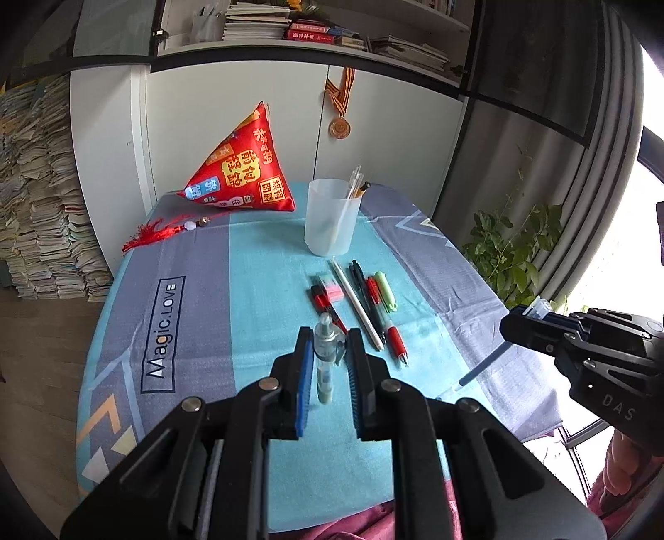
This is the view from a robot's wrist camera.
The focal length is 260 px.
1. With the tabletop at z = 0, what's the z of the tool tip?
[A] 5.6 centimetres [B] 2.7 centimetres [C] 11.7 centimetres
[C]
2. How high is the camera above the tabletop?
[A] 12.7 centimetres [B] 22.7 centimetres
[B]
